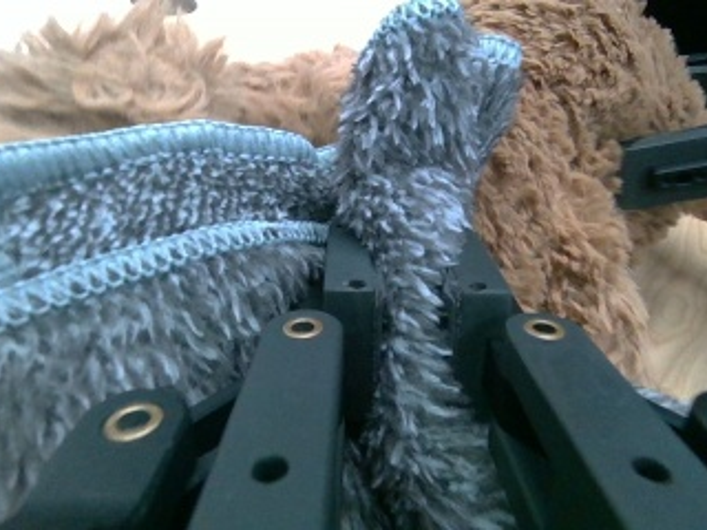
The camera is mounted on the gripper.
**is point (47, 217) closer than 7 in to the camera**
Yes.

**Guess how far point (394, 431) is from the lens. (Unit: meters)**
Around 0.083 m.

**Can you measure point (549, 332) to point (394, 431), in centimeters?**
roughly 3.1 cm

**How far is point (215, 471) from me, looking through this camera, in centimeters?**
Depth: 5.1 cm.

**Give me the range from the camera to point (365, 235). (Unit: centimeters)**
I'd estimate 9.9 cm.

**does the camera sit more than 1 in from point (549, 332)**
Yes.

